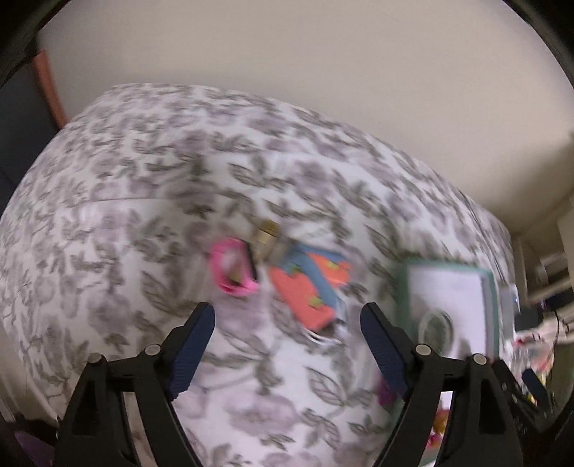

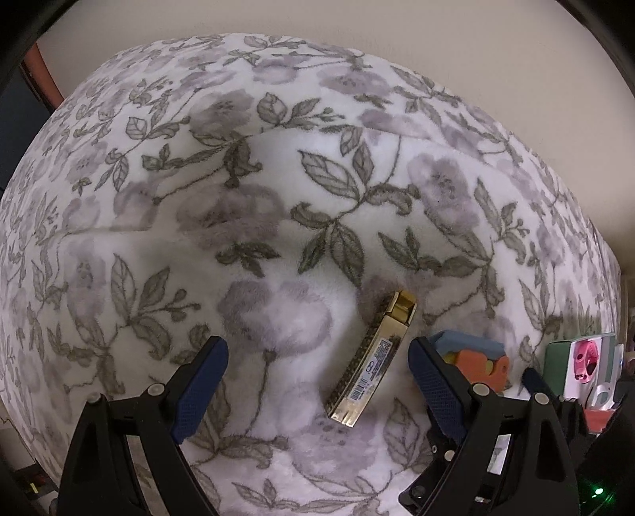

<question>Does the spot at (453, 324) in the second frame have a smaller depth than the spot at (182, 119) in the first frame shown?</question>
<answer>Yes</answer>
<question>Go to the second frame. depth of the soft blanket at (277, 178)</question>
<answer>15.8 centimeters</answer>
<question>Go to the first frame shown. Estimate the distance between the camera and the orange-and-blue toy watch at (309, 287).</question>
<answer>20.0 centimeters</answer>
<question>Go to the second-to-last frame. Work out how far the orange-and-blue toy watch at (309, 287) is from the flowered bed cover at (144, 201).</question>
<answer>24.4 centimeters</answer>
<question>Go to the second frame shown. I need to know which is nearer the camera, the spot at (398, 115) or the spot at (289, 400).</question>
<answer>The spot at (289, 400)</answer>
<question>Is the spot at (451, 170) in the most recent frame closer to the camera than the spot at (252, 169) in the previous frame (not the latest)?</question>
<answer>Yes</answer>
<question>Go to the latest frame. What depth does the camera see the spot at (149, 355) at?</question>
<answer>12.5 centimeters</answer>
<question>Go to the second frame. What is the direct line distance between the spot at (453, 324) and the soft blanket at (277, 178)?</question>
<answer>15.6 centimeters</answer>
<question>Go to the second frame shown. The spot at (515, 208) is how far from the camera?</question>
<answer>17.3 centimeters</answer>
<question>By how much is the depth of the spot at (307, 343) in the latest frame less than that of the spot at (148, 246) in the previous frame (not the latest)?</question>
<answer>9.6 centimeters</answer>
